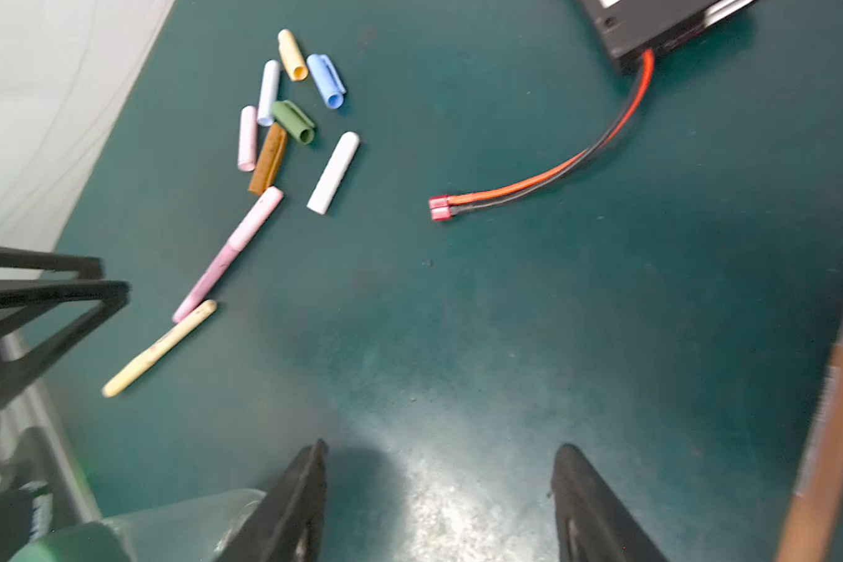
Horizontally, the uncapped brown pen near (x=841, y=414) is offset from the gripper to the right.
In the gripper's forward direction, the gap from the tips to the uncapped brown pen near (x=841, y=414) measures 0.036 m.
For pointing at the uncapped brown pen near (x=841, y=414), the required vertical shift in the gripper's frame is down.
